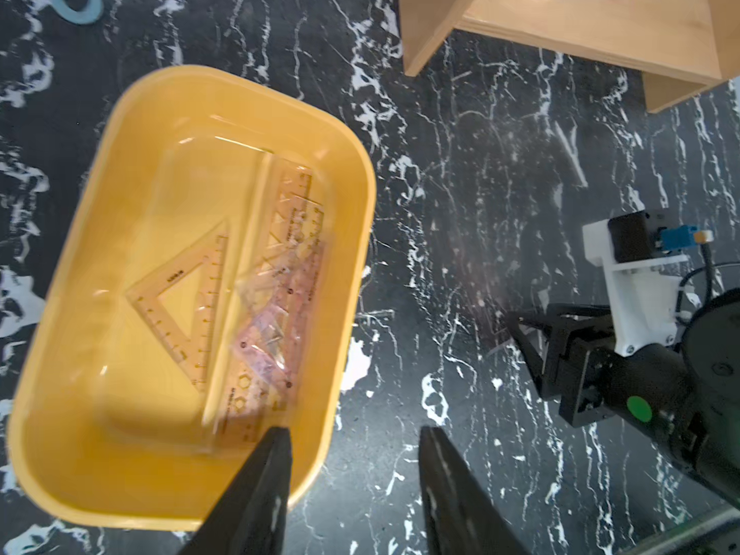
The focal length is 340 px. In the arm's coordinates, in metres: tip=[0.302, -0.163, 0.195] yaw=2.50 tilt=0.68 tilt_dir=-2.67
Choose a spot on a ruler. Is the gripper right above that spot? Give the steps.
Ruler: pixel (188, 343)
Where the gripper would land: (279, 354)
Error right in the image ~ -0.064 m
Error up in the image ~ 0.011 m
Image right, in the arm's axes = (cos(yaw), sin(yaw)) = (cos(2.50), sin(2.50)) = (-0.801, 0.598)
Image up, in the arm's axes = (-sin(yaw), cos(yaw)) = (-0.598, -0.801)
Move = error right * image right + error up * image up = -0.064 * (-0.801, 0.598) + 0.011 * (-0.598, -0.801) = (0.045, -0.047) m
Goal = tip + move = (0.302, -0.163) + (0.045, -0.047) = (0.347, -0.210) m
Distance to move = sqrt(0.045**2 + (-0.047)**2) = 0.065 m
Lined up (within 0.02 m)? 0.065 >= 0.02, so no
